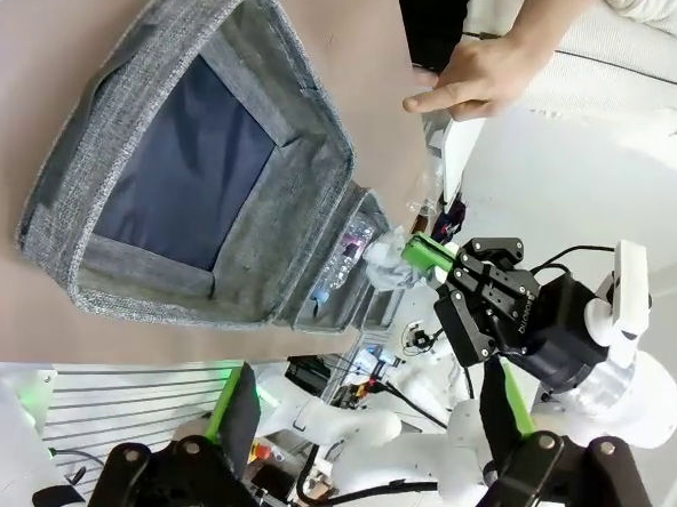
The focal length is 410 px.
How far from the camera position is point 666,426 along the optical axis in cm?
29.3

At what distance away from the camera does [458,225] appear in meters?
2.837

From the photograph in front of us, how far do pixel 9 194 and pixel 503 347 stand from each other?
375 millimetres

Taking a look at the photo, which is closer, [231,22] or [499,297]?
[231,22]

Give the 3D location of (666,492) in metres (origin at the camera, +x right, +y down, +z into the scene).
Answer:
(1.782, 1.289, 1.447)

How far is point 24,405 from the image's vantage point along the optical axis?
394mm

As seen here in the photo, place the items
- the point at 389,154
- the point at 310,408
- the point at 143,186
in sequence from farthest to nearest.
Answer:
the point at 310,408 > the point at 389,154 > the point at 143,186

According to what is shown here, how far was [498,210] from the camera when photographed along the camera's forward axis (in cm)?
381.7

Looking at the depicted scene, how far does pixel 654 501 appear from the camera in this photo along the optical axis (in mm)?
1499

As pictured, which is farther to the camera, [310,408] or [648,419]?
[310,408]

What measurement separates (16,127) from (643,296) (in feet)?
1.397

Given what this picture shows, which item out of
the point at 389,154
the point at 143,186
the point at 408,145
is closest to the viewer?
the point at 143,186

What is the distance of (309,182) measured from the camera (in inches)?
18.45

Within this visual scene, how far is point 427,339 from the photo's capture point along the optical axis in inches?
77.48

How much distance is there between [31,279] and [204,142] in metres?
0.190

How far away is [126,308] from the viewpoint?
24.6 cm

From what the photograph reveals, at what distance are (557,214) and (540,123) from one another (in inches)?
49.06

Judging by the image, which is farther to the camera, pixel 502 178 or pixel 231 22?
pixel 502 178

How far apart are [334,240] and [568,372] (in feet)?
1.054

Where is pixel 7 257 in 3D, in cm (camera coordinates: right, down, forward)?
(-22.5, 0.1, 21.7)

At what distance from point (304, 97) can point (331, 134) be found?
0.223ft

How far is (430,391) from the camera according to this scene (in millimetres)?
2105

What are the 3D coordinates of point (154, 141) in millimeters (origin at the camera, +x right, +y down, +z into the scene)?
(-146, -90, 301)
